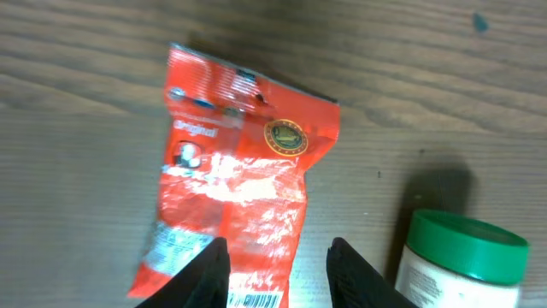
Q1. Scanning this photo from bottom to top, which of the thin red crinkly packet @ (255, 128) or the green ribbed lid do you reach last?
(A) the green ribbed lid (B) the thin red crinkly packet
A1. B

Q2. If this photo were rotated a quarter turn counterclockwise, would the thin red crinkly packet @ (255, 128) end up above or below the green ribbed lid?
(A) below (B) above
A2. A

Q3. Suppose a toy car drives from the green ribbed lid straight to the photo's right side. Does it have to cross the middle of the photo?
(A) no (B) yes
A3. A

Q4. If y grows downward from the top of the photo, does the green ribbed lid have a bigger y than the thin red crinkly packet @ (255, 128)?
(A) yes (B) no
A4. A

